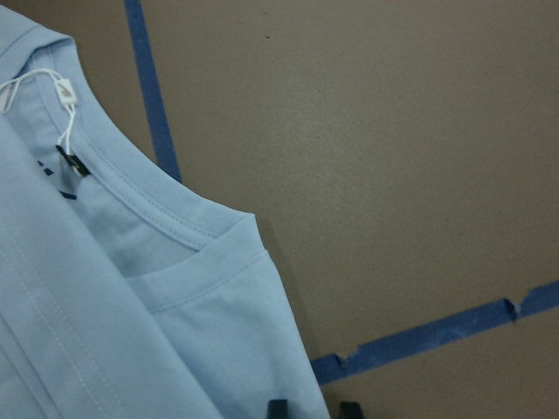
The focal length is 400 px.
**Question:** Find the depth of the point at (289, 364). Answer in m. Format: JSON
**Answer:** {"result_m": 0.158}

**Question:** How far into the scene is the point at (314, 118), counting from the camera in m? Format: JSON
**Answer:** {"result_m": 0.219}

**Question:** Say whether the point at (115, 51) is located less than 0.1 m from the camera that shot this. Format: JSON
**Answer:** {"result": false}

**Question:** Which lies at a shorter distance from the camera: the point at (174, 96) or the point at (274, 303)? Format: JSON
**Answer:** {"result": "point at (274, 303)"}

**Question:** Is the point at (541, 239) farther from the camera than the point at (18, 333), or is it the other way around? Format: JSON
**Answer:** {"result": "point at (541, 239)"}

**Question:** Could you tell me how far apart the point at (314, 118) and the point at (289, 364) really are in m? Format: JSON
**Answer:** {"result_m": 0.127}

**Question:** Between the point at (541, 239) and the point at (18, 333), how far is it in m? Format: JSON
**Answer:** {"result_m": 0.231}

